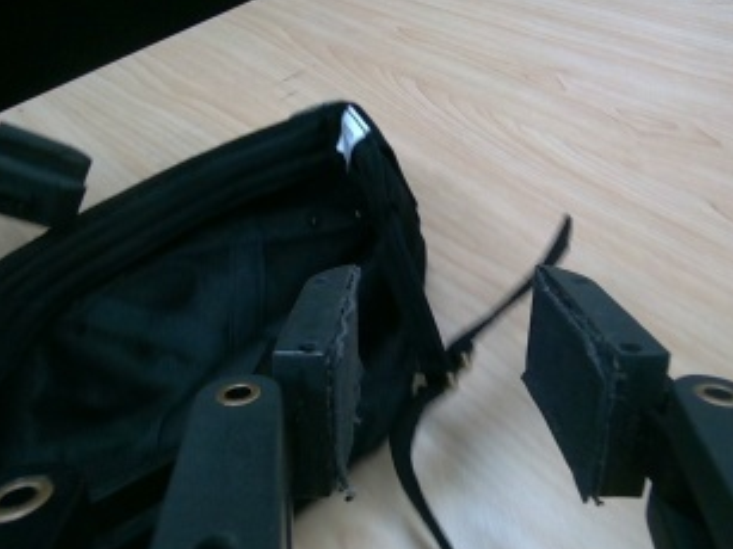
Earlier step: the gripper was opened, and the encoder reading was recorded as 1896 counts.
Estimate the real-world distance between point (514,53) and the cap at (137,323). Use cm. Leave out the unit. 30.3
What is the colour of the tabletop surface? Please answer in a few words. Light wood brown
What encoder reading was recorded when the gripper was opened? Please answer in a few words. 1896 counts
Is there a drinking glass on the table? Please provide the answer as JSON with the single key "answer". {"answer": "no"}
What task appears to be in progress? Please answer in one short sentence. The gripper appears to be reaching to grasp a cap by its strap.
